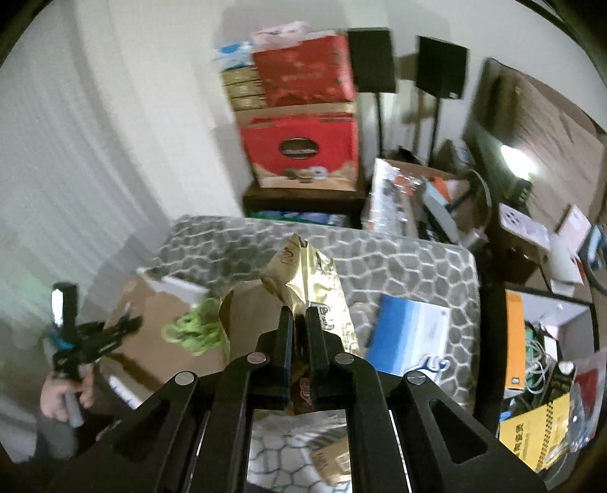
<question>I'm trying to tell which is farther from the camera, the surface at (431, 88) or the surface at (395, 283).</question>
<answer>The surface at (431, 88).</answer>
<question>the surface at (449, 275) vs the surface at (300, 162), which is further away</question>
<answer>The surface at (300, 162).</answer>
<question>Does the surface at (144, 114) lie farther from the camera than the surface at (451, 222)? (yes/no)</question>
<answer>No.</answer>
